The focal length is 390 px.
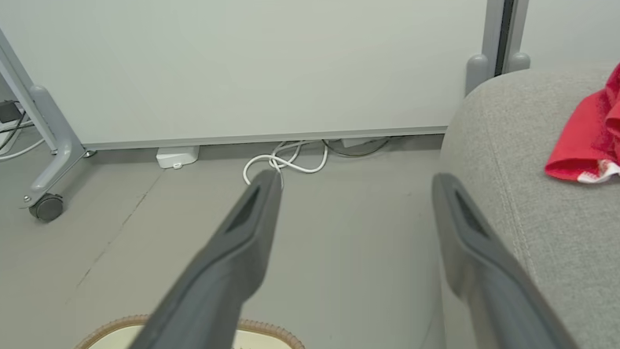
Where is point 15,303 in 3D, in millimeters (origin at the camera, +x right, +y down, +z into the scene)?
(-525, 231, 741)

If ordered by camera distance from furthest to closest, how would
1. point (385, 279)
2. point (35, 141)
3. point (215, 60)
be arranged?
point (35, 141), point (215, 60), point (385, 279)

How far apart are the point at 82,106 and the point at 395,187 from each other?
28.34 inches

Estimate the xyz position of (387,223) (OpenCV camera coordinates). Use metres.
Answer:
(0.148, 0.095, 0.728)

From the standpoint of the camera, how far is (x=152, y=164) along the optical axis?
1.013 meters

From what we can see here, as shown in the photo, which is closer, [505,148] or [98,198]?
[505,148]

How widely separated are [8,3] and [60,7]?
0.356ft

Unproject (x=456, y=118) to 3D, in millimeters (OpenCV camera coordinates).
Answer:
(180, -69, 457)

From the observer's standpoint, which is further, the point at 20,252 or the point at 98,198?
the point at 98,198

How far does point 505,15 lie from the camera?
0.637 m

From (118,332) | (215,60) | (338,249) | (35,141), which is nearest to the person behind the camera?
(118,332)

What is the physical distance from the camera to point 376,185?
0.812 meters

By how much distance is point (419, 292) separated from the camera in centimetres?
60.7

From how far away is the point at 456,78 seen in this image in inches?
28.37

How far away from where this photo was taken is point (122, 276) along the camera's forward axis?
0.748m

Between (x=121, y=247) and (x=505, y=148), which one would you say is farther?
(x=121, y=247)

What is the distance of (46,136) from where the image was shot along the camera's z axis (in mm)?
1106

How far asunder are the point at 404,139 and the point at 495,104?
535 millimetres

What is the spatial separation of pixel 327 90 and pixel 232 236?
725mm

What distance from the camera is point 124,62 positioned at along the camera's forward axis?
82.2cm

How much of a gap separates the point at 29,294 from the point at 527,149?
0.859 meters

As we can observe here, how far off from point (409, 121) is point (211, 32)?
0.431 meters

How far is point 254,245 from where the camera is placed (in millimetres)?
88
